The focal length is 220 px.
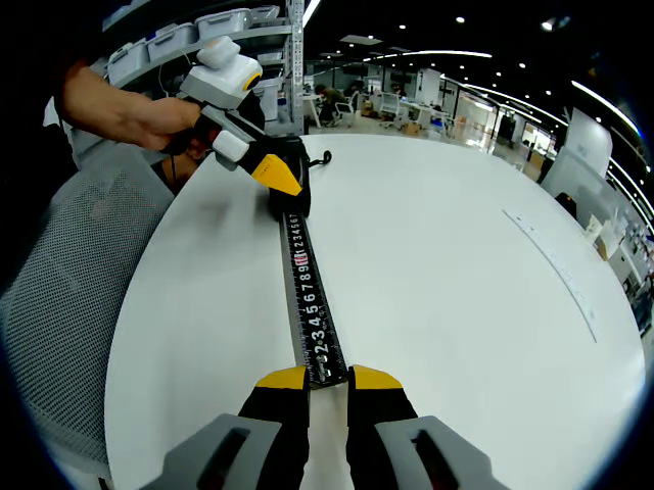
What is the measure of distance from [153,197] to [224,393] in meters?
0.339

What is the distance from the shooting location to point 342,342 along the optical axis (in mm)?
146

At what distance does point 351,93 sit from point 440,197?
541.6cm

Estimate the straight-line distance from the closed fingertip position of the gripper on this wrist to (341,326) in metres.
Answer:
0.032

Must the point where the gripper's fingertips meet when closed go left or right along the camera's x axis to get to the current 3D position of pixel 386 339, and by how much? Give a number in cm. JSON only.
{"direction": "right", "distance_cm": 3.8}

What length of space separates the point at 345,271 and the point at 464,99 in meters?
5.952

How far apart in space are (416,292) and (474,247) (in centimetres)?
12.1

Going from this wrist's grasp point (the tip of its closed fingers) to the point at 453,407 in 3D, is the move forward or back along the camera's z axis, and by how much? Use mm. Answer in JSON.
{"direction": "back", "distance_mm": 19}

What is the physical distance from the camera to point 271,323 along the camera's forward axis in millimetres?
155

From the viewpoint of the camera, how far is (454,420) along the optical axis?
0.327ft

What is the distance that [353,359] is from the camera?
0.137m

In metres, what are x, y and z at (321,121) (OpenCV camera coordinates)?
(-0.151, -2.599, 3.499)

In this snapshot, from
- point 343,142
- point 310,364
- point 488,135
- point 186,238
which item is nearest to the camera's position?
point 310,364

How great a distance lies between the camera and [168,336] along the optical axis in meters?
0.136

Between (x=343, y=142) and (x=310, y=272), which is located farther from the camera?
(x=343, y=142)

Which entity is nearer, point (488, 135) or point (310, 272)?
point (310, 272)

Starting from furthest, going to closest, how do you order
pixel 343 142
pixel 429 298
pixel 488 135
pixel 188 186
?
pixel 488 135 → pixel 343 142 → pixel 188 186 → pixel 429 298

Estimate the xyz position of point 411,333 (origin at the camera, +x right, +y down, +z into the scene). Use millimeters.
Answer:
(62, 57, 150)

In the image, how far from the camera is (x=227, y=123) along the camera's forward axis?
16.2 centimetres

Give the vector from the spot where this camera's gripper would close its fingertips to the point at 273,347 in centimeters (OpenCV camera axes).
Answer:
(-4.4, 0.1, 1.5)

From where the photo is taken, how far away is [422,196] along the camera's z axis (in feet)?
0.980

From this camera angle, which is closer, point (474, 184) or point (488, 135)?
point (474, 184)

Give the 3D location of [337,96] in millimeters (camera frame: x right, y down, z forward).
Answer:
(156, -3047, 3206)

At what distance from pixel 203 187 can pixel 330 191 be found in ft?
0.754

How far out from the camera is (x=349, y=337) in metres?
0.149

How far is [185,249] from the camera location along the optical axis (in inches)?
8.25

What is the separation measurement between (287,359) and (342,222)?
0.526 feet
